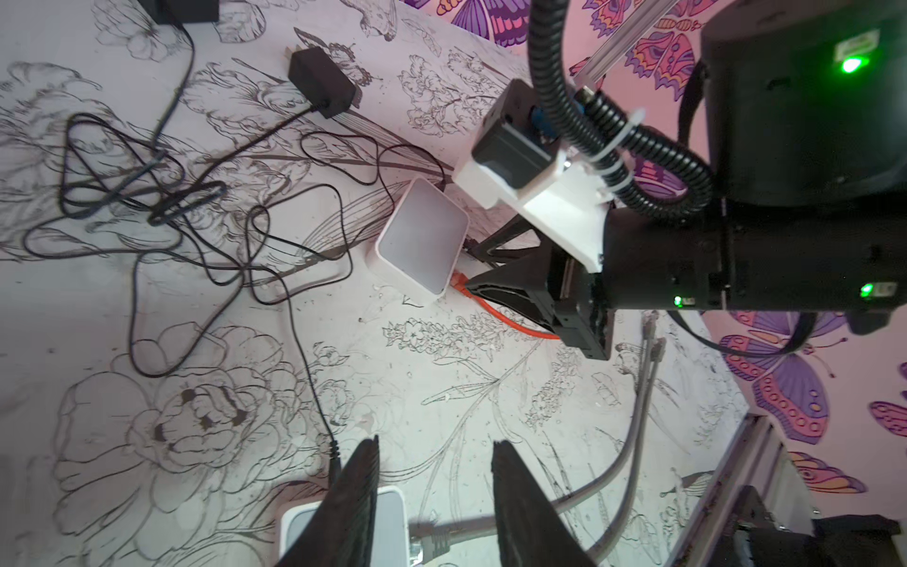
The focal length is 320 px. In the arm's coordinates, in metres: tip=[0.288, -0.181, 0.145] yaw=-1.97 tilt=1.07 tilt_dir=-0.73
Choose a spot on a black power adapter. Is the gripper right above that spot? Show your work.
Black power adapter: pixel (316, 75)
Where the gripper would land: (321, 467)
Offset right in the image ≈ -0.058 m
Offset up in the image ≈ 0.281 m
Image right, in the arm's axes = (cos(yaw), sin(yaw)) = (cos(-1.97), sin(-1.97)) = (-0.389, -0.921)
Image up, in the arm's axes = (-sin(yaw), cos(yaw)) = (0.921, -0.389)
Move = offset right · image right + offset up · image up = -0.058 · (-0.389, -0.921) + 0.281 · (0.921, -0.389) = (0.281, -0.056) m
New position = tip + move = (0.288, -0.181) + (0.281, -0.056) = (0.569, -0.237) m
Length of the move = √(0.281² + (-0.056)²) = 0.287 m
Lined up (within 0.02 m)? 0.287 ≥ 0.02, so no
